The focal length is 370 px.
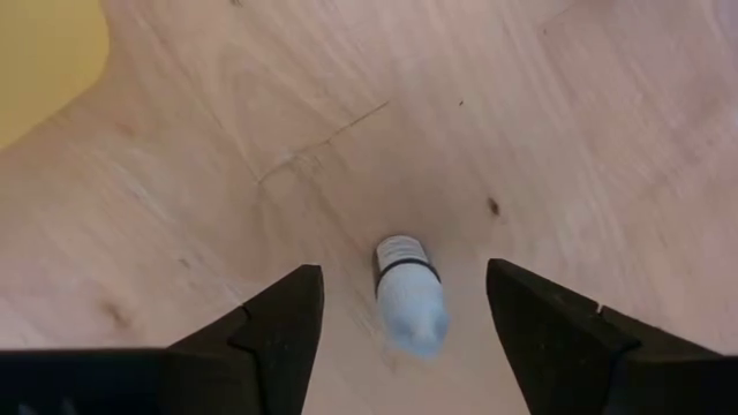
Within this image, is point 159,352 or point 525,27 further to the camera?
point 525,27

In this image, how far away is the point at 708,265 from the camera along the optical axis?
0.124 metres

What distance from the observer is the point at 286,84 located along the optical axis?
0.353 ft

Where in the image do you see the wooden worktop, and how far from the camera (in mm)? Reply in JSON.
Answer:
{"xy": [554, 104], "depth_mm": 111}

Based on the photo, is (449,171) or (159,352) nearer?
(159,352)

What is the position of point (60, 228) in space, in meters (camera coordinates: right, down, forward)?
(-0.097, 0.006, 0.116)

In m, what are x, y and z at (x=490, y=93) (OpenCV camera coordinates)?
(0.035, -0.034, 0.110)

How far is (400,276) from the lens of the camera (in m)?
0.092

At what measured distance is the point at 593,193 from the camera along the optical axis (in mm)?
117

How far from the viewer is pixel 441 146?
11.3cm

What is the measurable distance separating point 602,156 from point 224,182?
117 millimetres

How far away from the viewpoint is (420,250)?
0.112 metres

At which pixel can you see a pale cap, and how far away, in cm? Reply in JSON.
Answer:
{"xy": [409, 294], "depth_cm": 8.6}

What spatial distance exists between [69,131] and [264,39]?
0.211 ft

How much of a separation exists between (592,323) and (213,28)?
11.6cm

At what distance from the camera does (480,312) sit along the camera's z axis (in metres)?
0.126

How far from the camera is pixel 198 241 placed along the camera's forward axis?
11.7 centimetres
